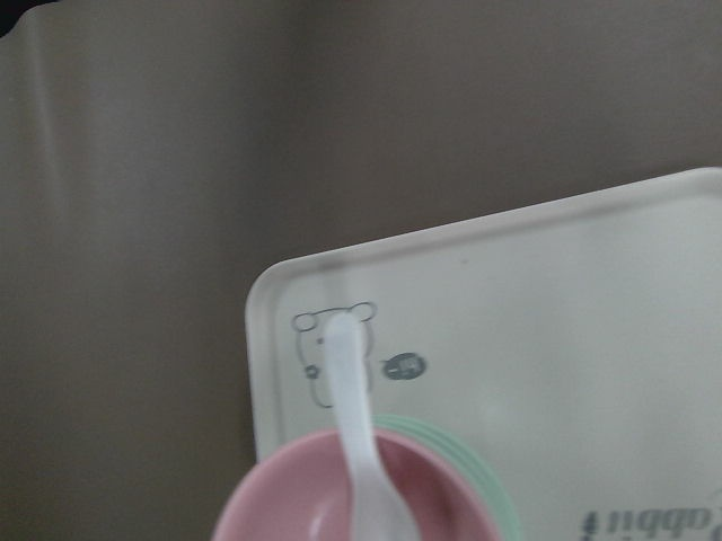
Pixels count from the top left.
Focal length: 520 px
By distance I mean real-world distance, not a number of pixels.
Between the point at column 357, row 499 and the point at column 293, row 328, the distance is 0.127 m.
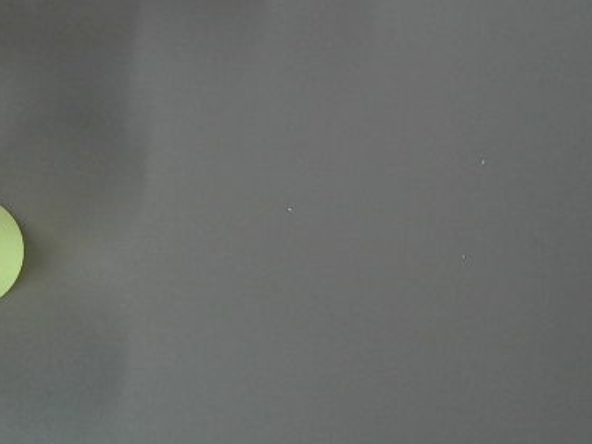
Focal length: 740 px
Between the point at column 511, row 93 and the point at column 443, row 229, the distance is 0.078 m.
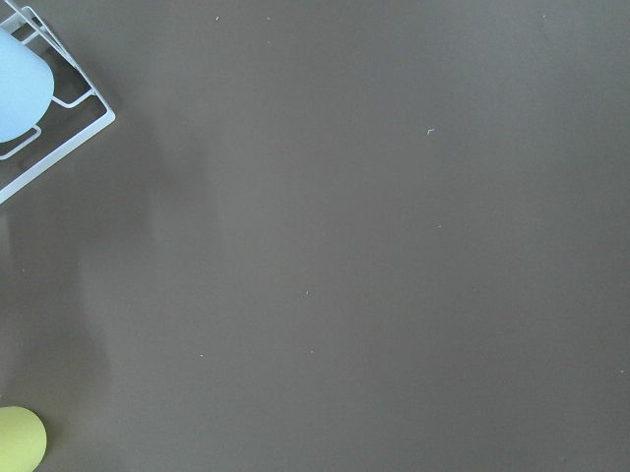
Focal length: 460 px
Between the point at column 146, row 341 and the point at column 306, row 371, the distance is 0.136 m.
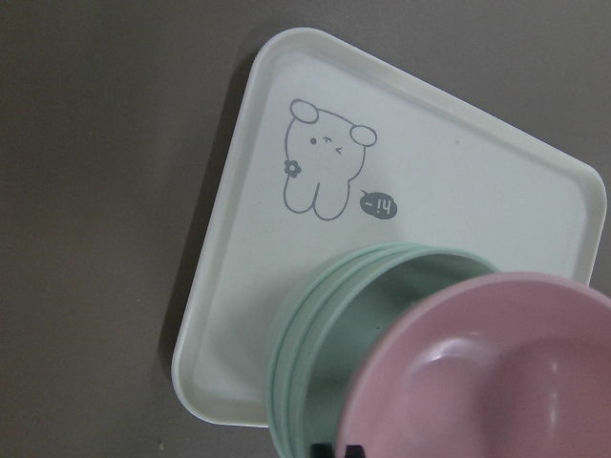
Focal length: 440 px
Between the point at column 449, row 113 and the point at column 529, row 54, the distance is 0.091 m.
